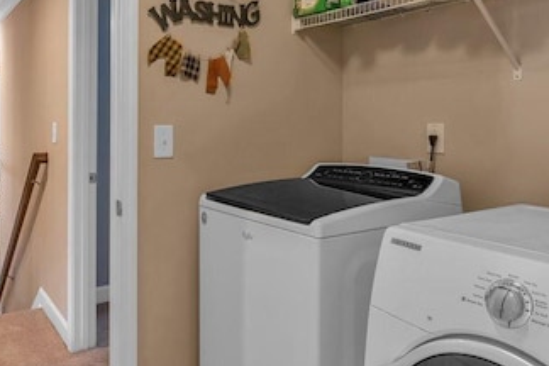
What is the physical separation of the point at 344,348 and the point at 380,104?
3.63 ft

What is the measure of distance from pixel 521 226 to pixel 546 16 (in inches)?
30.9

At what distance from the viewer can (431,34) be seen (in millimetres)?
1934

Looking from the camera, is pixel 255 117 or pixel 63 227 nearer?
pixel 255 117

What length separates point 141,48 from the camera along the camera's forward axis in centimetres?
172

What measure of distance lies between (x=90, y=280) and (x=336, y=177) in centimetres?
151

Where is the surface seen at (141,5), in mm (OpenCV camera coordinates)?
(-475, -630, 1706)

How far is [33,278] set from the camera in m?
3.61

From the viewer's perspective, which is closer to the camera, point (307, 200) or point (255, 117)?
point (307, 200)

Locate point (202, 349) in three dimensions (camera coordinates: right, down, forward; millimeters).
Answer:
(-268, 598, 1870)

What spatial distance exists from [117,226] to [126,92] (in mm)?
474

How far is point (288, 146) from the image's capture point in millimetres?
2151

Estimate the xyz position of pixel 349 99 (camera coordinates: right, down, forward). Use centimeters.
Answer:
(34, -39, 229)

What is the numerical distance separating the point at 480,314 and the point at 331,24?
148 cm

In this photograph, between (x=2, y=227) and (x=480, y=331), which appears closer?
(x=480, y=331)

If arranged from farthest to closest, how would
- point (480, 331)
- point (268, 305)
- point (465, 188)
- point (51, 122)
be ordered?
point (51, 122) > point (465, 188) > point (268, 305) > point (480, 331)

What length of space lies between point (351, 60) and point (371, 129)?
1.11 ft

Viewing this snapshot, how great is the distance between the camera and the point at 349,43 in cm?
226

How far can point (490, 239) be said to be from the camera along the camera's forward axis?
1044 mm

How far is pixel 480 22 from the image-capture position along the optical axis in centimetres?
177

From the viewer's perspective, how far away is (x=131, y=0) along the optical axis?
5.50 ft

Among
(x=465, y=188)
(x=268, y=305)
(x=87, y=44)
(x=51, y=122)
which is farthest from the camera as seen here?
(x=51, y=122)

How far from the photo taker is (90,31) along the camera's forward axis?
2.59 metres
